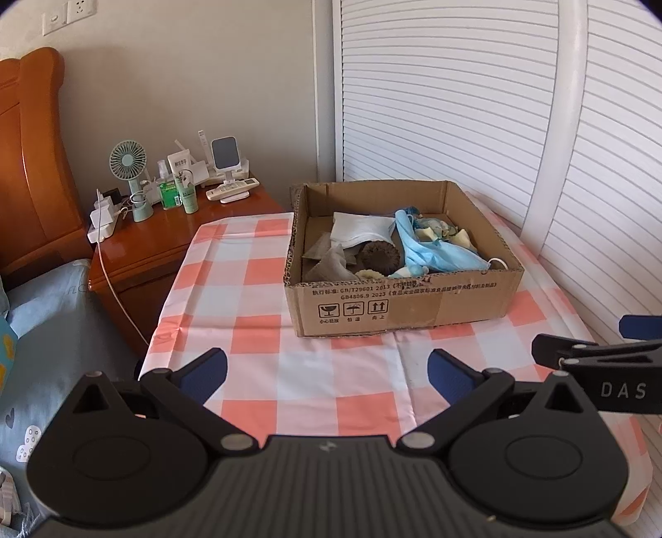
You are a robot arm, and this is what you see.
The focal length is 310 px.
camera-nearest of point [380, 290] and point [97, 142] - Point [380, 290]
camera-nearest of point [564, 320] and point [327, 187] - Point [564, 320]
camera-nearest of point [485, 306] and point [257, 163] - Point [485, 306]
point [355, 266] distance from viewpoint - 15.4 inches
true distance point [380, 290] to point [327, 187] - 9.8 inches
